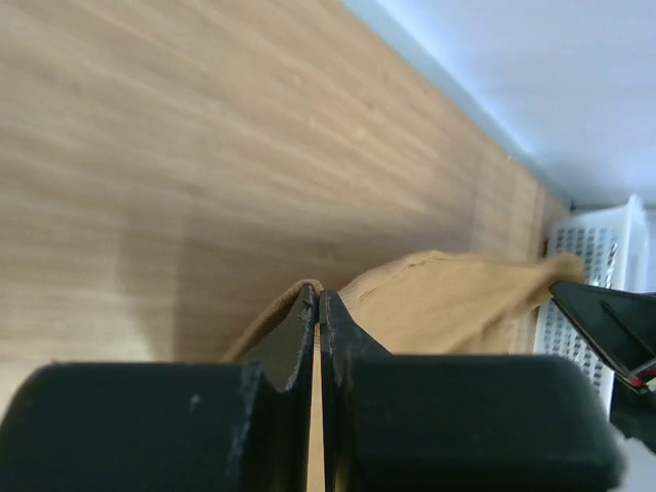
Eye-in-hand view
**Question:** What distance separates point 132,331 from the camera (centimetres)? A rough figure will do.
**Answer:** Around 18 centimetres.

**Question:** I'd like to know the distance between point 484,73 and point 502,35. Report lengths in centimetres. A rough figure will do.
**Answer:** I'd say 6 centimetres.

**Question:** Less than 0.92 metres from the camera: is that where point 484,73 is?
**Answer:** yes

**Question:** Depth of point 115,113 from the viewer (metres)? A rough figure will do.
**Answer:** Estimated at 0.17 metres.

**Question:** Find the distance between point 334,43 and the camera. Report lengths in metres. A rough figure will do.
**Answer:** Depth: 0.26 metres.

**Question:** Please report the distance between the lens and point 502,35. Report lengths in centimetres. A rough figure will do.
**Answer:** 32 centimetres from the camera.

